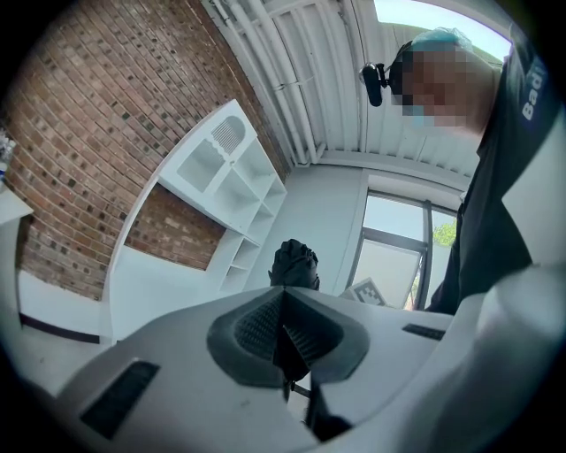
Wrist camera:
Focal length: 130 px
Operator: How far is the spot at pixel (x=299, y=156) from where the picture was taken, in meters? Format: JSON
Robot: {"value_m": 1.681}
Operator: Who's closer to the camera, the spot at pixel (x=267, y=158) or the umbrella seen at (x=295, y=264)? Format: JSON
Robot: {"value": "umbrella seen at (x=295, y=264)"}
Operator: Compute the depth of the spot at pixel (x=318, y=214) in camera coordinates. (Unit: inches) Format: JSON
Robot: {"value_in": 60.7}
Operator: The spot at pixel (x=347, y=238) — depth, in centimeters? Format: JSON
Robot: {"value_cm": 132.1}
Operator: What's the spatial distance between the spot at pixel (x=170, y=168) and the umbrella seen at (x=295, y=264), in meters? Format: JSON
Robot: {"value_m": 0.675}
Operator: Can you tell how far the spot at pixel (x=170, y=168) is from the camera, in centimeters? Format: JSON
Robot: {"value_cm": 47.2}
